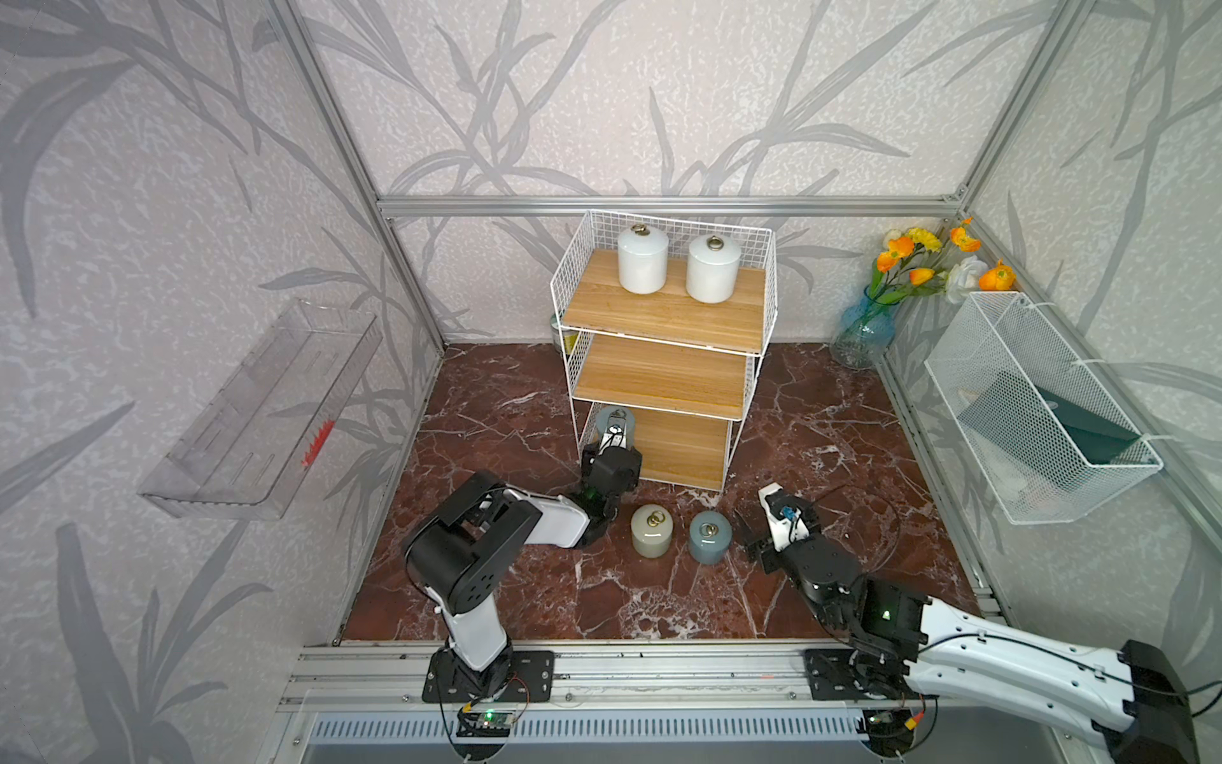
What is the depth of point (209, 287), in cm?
62.1
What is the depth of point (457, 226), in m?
1.019
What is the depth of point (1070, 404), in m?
0.693
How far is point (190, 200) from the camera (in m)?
0.591
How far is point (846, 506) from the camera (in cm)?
94.3
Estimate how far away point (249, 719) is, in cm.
68.4
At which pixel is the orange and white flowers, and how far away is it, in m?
(913, 261), 1.038 m
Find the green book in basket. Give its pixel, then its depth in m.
(1044, 421), 0.643 m
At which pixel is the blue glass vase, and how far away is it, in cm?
(865, 334), 111.0 cm
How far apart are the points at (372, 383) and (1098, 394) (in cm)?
125.7
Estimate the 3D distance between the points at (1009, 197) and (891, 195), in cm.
19.8
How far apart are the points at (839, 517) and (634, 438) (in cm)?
44.5
